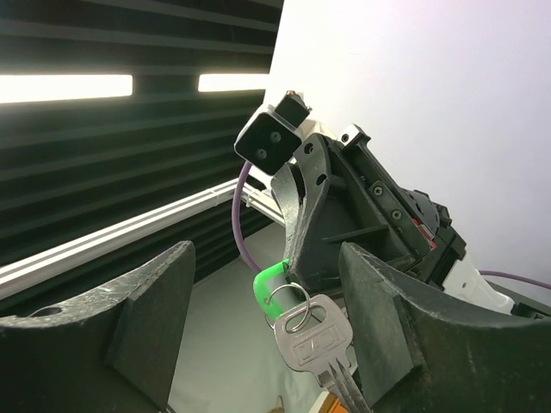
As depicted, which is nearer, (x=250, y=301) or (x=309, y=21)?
(x=309, y=21)

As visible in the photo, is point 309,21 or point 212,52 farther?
point 212,52

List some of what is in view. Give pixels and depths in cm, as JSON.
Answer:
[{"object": "silver key", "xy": [317, 343], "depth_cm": 11.2}, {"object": "green tag", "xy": [272, 284], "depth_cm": 12.9}]

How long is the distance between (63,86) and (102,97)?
0.20 meters

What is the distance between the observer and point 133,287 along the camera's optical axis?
91 millimetres

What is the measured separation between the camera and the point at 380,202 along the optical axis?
20.2 cm

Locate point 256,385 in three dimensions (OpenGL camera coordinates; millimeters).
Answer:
(-134, -1450, -2703)

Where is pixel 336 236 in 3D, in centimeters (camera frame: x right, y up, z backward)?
(3.2, -1.6, -17.2)

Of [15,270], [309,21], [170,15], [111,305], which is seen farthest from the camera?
[170,15]

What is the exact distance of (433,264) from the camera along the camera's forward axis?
307 mm

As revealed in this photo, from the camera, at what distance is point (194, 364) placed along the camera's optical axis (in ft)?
9.17

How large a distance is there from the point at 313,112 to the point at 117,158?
6.213 feet

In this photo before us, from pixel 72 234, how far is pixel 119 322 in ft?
8.22

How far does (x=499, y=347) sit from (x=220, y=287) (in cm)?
367.4

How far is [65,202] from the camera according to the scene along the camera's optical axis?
2.07 metres

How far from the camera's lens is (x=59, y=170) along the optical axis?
1.94 metres

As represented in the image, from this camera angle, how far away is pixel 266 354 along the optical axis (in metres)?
2.96

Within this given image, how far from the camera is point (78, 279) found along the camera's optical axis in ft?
8.10
